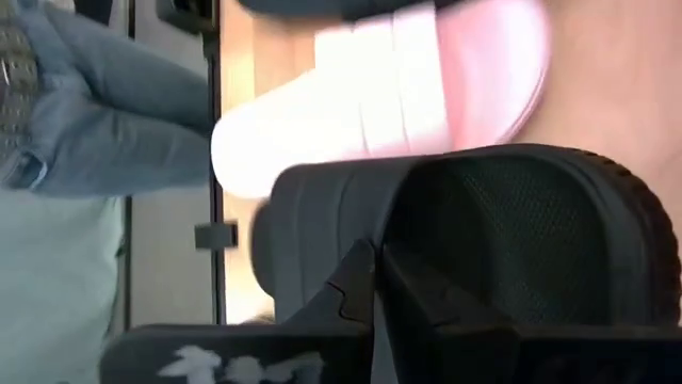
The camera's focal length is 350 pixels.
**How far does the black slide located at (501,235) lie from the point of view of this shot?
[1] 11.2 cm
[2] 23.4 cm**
1

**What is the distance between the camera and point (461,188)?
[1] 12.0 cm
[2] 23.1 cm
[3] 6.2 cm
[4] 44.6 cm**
1

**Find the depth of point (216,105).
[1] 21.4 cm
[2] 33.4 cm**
2

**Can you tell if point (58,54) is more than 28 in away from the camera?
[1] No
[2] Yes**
1

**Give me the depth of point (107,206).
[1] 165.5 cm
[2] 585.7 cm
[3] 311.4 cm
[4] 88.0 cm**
1

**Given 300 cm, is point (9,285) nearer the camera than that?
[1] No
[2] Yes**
2

